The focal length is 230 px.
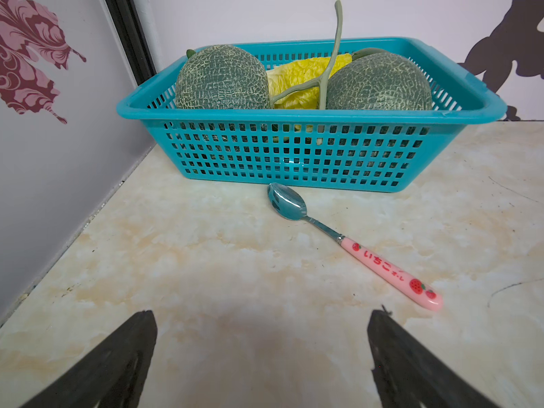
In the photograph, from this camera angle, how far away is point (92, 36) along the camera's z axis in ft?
1.023

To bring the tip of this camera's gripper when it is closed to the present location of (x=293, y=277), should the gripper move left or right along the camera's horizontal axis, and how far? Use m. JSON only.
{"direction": "right", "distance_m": 0.025}

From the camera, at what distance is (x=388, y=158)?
0.228 meters

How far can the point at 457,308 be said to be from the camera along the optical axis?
0.608 ft

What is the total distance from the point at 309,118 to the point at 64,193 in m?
0.321

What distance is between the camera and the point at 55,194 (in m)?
0.267

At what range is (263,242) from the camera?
0.225m

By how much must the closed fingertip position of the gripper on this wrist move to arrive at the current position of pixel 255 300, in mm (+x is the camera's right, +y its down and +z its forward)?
(-6, 26, 91)

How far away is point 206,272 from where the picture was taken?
0.204 meters

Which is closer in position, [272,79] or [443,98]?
[443,98]

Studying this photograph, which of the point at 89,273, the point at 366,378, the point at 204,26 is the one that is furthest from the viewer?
the point at 204,26

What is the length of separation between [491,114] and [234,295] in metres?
0.233

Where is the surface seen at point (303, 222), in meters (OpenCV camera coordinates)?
(0.032, 0.018, 0.241)

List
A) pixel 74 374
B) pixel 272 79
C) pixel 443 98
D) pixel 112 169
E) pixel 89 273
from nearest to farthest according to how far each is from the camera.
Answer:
pixel 74 374, pixel 89 273, pixel 443 98, pixel 272 79, pixel 112 169

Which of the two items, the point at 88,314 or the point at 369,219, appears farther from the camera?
the point at 369,219

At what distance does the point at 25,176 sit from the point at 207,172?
0.204 meters

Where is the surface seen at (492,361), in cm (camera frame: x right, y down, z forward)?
(14.2, 9.6, 16.2)

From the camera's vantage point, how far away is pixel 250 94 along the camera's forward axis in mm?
224

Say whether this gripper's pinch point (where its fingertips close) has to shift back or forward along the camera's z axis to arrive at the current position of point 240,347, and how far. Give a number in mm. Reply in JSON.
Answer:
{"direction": "forward", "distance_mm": 68}

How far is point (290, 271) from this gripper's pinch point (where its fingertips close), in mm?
111

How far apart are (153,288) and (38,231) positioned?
0.184 metres

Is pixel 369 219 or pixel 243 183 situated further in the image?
pixel 243 183

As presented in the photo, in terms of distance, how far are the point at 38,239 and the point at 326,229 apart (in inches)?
13.00

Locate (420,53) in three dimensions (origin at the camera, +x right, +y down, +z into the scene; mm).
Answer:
(184, -177, 295)

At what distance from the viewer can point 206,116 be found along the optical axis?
0.199 meters

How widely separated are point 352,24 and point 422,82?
0.747 feet

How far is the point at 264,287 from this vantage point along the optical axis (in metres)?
0.194
